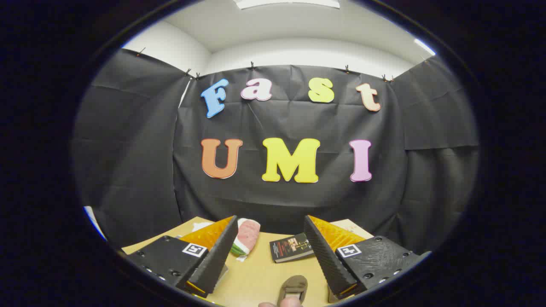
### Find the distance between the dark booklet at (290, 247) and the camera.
0.491 m

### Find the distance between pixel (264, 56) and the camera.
0.984 m

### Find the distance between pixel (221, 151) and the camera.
0.910 m

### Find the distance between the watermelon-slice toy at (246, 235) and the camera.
0.533 m

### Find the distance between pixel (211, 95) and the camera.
0.973 m

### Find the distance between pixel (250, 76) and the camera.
0.944 m

